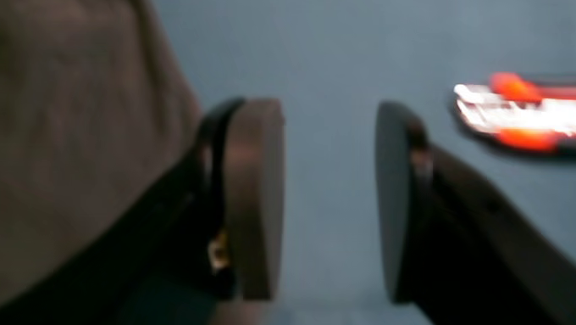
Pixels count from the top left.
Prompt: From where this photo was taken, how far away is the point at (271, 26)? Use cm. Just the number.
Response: 22.3

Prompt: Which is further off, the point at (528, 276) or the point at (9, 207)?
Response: point at (9, 207)

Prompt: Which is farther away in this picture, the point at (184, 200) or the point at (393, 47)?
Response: point at (393, 47)

